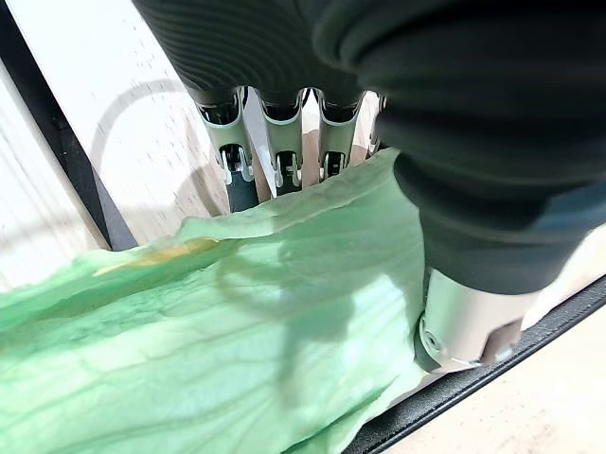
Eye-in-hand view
Q: What's the z-distance of the spot at pixel 439,195 from the camera?
A: Around 6.8 cm
Q: What's the z-distance of the spot at pixel 464,212 from the camera?
A: Around 6.4 cm
Q: What's the z-distance of the spot at pixel 410,195 from the camera?
A: Around 7.8 cm
Q: What's the z-distance of the spot at pixel 213,34 from the camera?
A: Around 6.2 cm
Q: What's the z-distance of the spot at pixel 419,351 from the camera?
A: Around 11.4 cm
Q: What's the z-distance of the spot at pixel 502,315 from the camera?
A: Around 8.9 cm
Q: In this picture, how far from the camera is the spot at pixel 280,406?
A: Around 11.0 cm
Q: Give the 3D distance separating the spot at pixel 464,212 and the spot at pixel 502,315.
A: Around 4.4 cm
